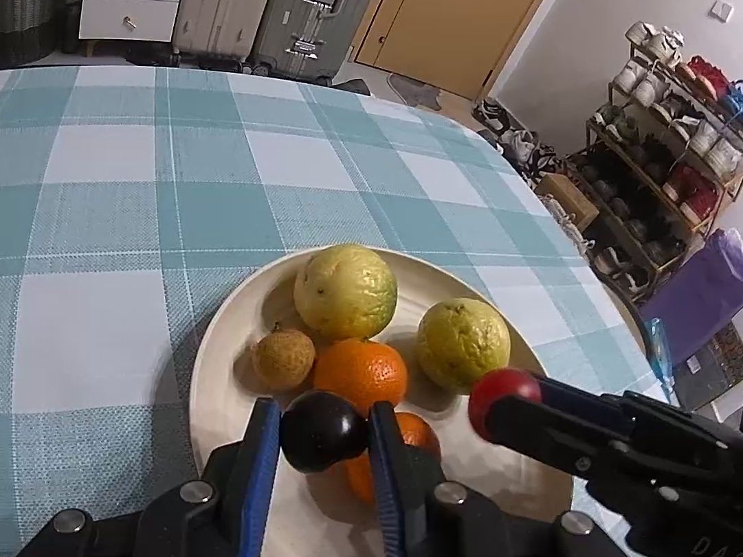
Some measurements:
From this view, does the small yellow-brown fruit located at (283, 357) appear wider than 0.015 m? (Y/N)
=> Y
is the red tomato located at (504, 382) down or up from the cream plate located at (321, 549) in the frame
=> up
In the picture, would the red tomato located at (504, 382) be moved right or left to get to the cream plate located at (321, 549)?
=> left
Direction check: does moving the small yellow-brown fruit located at (283, 357) to the red tomato located at (504, 382) mean going left or right in the image?
=> right
Compared to the small yellow-brown fruit located at (283, 357), which way vertically is the cream plate located at (321, 549) in the image, down or up?
=> down
